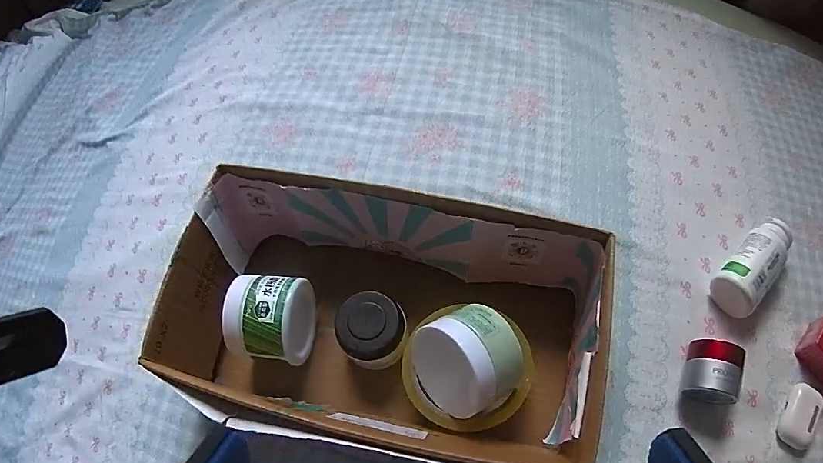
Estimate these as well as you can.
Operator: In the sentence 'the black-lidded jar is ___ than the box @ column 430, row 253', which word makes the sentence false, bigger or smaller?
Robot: bigger
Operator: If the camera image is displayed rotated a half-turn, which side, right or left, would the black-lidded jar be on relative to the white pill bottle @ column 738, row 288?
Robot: right
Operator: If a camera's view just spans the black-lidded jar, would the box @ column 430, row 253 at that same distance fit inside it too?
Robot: no
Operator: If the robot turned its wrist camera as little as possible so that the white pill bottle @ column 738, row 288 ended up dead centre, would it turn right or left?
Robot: right
